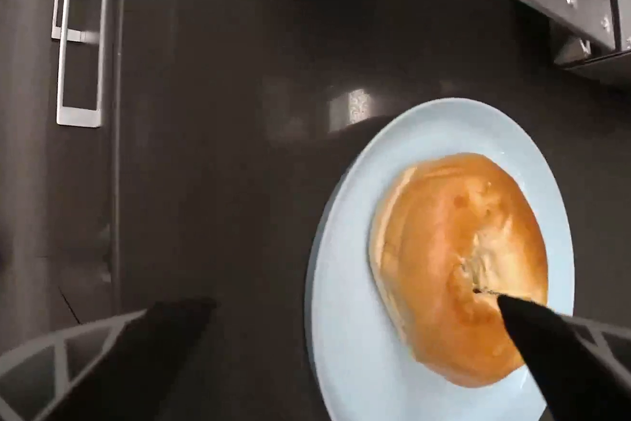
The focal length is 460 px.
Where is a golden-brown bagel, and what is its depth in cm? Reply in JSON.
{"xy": [458, 240], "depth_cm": 18.2}
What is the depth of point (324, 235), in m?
0.179
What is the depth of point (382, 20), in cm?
22.0
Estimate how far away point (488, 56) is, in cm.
26.8
